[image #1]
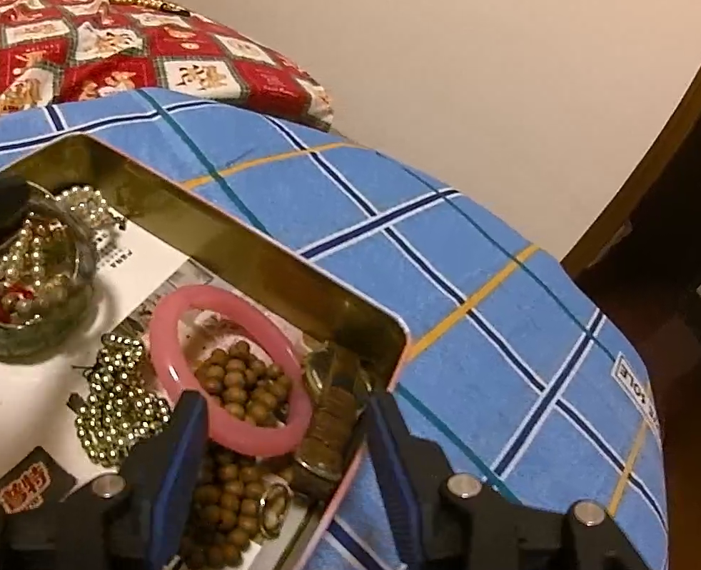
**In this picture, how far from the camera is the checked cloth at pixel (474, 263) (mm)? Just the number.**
297

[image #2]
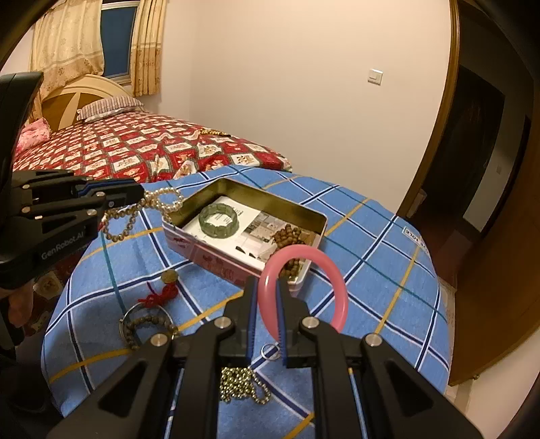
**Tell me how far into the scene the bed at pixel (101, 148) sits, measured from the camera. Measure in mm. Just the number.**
588

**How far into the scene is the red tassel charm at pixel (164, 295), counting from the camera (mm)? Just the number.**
211

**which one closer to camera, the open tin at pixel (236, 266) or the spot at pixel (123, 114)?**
open tin at pixel (236, 266)

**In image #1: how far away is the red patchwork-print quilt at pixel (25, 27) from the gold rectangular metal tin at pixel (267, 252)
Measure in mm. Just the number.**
454

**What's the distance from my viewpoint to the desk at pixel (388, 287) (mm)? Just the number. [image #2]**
261

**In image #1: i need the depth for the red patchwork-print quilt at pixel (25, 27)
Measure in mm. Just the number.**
330

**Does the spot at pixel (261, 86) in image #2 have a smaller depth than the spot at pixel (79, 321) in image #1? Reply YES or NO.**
NO

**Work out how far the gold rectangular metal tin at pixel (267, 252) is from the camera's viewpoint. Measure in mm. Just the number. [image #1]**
187

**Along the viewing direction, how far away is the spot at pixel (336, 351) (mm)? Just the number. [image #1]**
194

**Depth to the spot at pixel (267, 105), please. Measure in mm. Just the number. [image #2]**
1448

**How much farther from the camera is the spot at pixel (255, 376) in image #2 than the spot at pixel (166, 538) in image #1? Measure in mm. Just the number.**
97

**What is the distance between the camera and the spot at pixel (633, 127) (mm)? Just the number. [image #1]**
924

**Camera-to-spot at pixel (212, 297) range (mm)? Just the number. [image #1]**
176

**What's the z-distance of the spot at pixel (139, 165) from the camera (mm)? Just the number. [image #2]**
443

